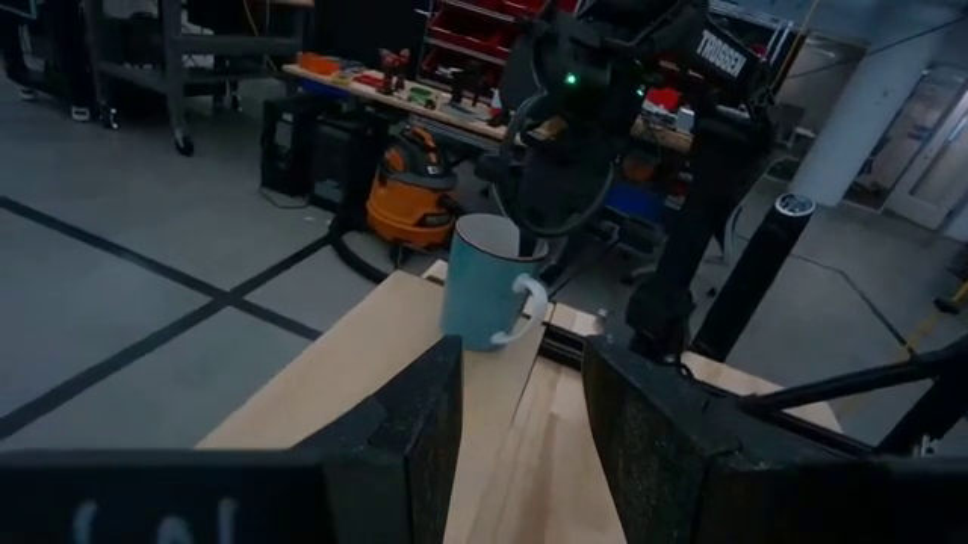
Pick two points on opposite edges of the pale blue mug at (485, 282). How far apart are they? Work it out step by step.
Physical size: about 9.3 cm
Edge pixels: (446, 278), (544, 289)
Apparent size = sqrt((544 - 446)^2 + (289 - 278)^2) = 99 px
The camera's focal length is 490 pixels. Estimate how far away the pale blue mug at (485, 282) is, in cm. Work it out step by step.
Depth = focal length * physical size / apparent size = 490 * 9.3 / 99 = 46.0 cm
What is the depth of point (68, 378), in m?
1.51
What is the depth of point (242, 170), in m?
3.10
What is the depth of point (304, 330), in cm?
198.5
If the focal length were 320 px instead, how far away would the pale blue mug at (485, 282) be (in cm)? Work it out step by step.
Depth = focal length * physical size / apparent size = 320 * 9.3 / 99 = 30.1 cm
